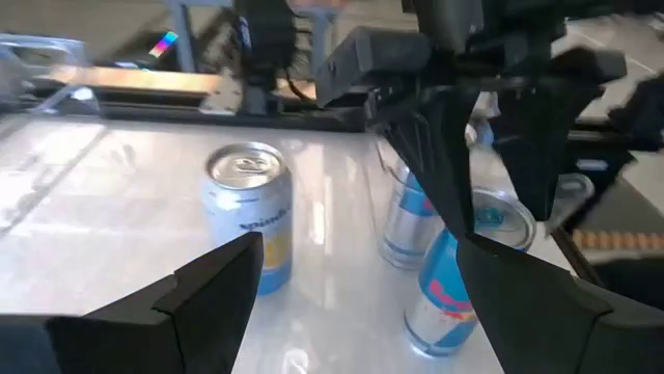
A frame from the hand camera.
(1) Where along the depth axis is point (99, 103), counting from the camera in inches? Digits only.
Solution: 19.3
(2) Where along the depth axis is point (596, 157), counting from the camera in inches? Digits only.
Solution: 22.0
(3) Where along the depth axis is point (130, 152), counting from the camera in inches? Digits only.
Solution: 17.2
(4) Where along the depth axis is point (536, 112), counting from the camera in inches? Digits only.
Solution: 7.7
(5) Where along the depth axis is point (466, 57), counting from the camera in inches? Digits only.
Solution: 6.6
